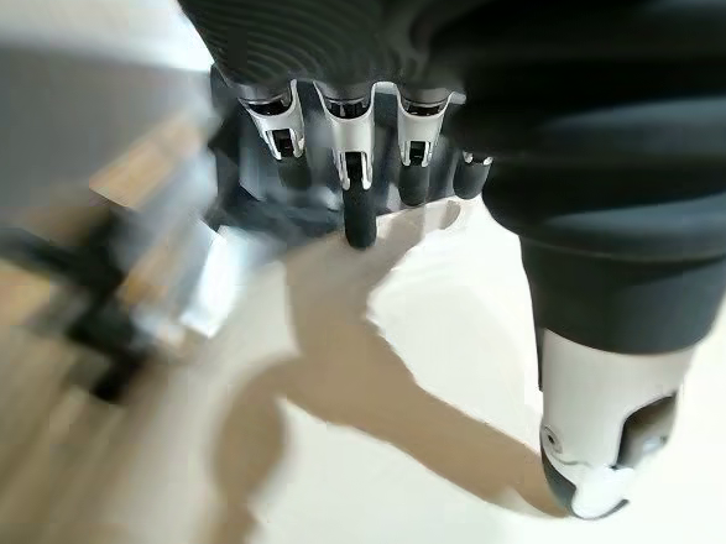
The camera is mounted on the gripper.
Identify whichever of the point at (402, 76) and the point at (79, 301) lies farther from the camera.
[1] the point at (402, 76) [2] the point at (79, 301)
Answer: 2
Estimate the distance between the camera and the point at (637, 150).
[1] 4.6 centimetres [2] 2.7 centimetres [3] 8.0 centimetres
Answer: 1
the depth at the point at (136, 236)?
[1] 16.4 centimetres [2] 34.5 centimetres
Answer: 1
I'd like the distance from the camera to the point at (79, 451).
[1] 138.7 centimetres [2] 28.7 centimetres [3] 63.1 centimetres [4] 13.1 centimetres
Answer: 4
